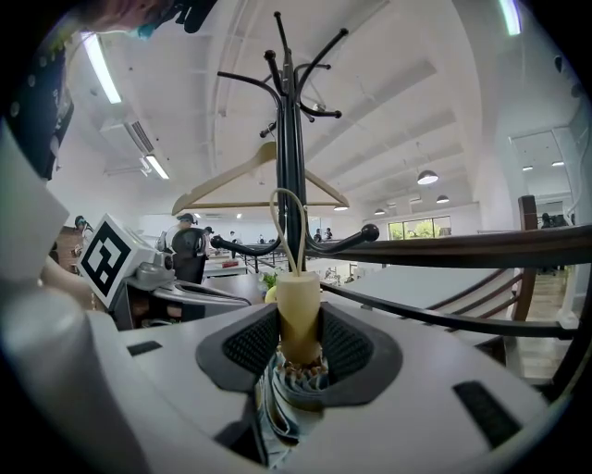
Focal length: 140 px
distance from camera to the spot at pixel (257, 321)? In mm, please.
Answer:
77 millimeters
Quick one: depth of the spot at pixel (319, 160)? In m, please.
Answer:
4.030 meters
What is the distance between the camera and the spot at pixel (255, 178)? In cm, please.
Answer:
28.1 centimeters
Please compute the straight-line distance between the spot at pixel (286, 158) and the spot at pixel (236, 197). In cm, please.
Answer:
12.4 centimeters
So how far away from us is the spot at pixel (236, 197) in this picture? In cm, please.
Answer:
26.2 centimeters
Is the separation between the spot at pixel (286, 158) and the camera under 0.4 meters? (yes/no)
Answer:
Yes
